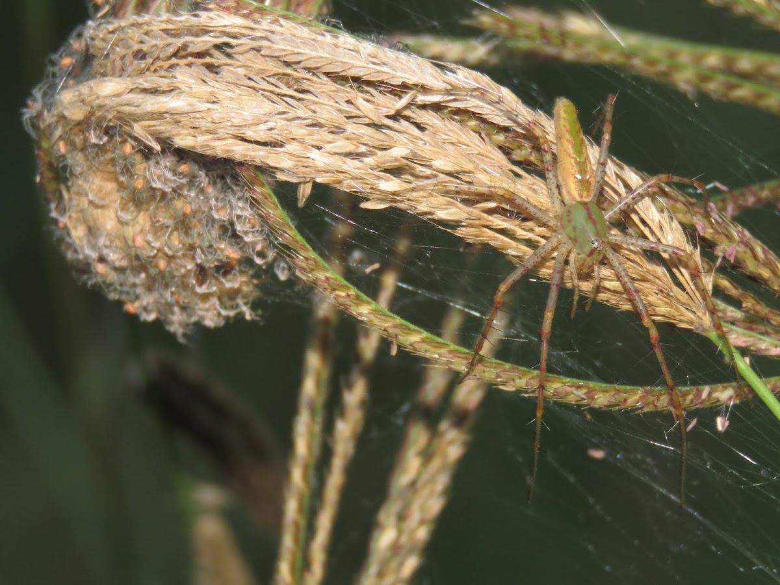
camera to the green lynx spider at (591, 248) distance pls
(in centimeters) 8.0 centimeters from the camera.
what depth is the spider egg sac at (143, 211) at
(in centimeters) Roughly 7.8 centimeters from the viewpoint.
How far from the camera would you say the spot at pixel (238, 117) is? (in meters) It's 0.069 meters away.
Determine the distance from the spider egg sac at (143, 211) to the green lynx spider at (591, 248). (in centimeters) Estimated: 3.8 centimeters.
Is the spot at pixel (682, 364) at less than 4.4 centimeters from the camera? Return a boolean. False
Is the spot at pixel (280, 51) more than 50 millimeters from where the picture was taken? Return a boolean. True
